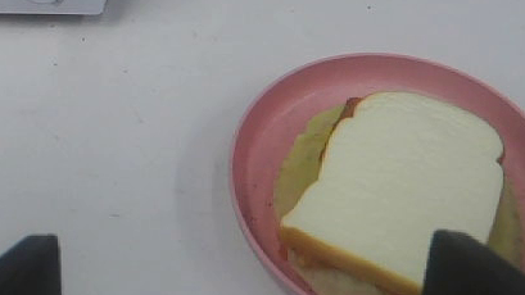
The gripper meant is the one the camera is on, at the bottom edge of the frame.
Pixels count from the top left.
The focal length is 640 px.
the pink plate seen at (263,131) offset from the fingertips along pointing direction ... 12.0 inches
the sandwich seen at (397,189) side relative to gripper (left/right) ... right
the pink plate seen at (263,131) side-to-side offset from the jaws ... right by 0.8 inches
the sandwich seen at (397,189) approach-axis distance ahead of gripper ... 8.8 inches
